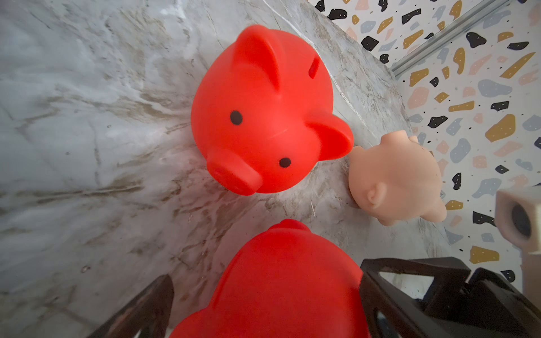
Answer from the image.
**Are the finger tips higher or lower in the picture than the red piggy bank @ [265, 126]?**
lower

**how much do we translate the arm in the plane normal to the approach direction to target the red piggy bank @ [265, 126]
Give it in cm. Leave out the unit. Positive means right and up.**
[-0.1, 6.4]

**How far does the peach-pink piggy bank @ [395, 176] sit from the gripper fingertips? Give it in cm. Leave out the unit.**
19.8

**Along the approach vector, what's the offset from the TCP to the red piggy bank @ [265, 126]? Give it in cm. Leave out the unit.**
4.1

